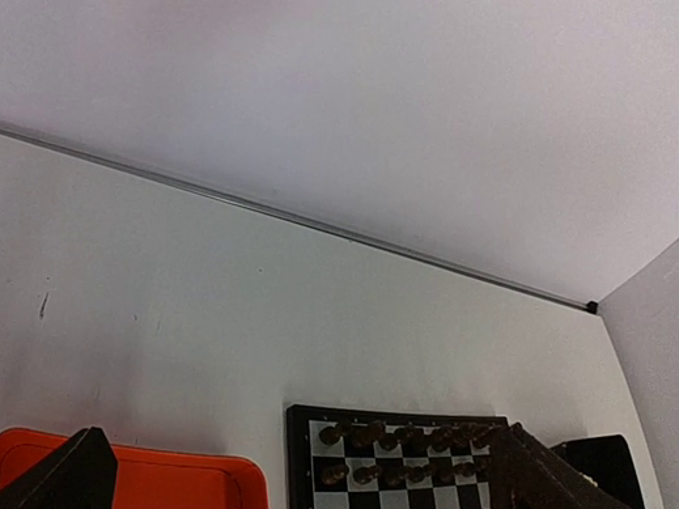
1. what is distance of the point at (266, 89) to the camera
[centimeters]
42.8 centimeters
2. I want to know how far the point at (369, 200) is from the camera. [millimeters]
570 millimeters
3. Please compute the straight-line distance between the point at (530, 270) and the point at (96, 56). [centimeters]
72.5 centimeters
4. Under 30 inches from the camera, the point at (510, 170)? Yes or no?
Yes
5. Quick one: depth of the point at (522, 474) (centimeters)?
8.2 centimeters
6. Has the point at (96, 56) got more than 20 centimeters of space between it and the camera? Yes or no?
Yes
